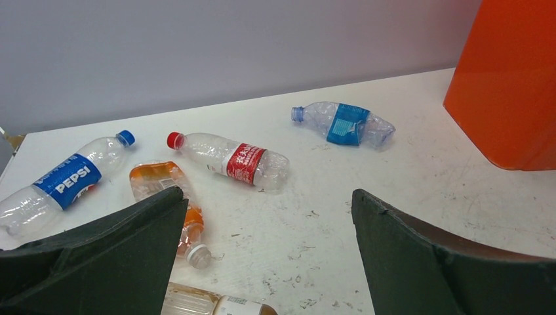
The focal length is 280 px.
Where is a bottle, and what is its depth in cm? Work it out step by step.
Pixel: (37, 203)
Endpoints: (56, 166), (77, 197)
Span in pixels = sqrt((77 - 56)^2 + (197 - 166)^2) = 37 px
Physical span: about 5.9 cm
Depth = focal length * physical span / span in pixels = 280 * 5.9 / 37 = 44.6 cm
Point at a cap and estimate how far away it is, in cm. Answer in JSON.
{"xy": [124, 137], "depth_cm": 53.0}
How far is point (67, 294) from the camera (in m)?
0.07
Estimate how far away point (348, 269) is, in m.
0.39
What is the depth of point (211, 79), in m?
0.63
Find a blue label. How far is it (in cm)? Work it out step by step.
Pixel: (66, 182)
Endpoints: (57, 166), (80, 194)
Span in pixels = sqrt((80 - 57)^2 + (194 - 166)^2) = 36 px
Physical span: about 5.7 cm
Depth = focal length * physical span / span in pixels = 280 * 5.7 / 36 = 44.3 cm
